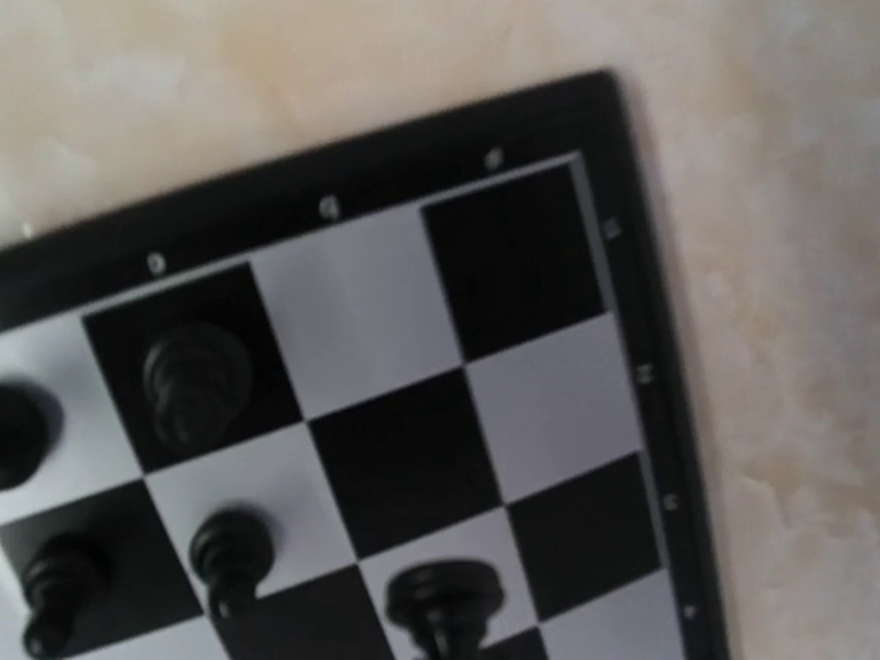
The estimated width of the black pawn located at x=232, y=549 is 0.6 in.
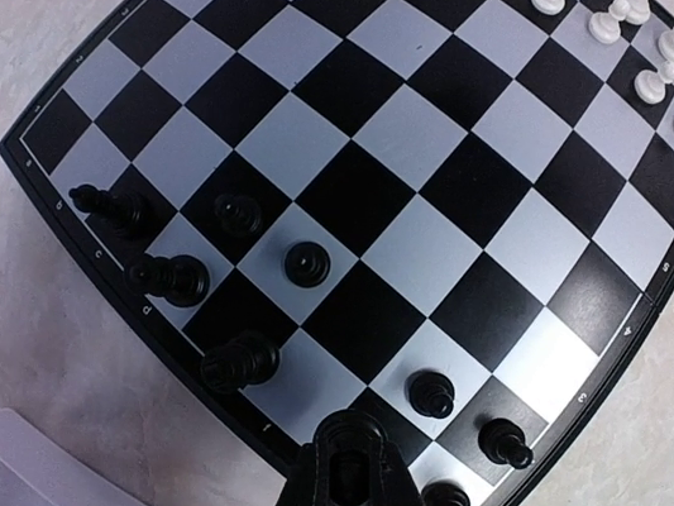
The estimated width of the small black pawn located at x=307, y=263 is 0.6 in.
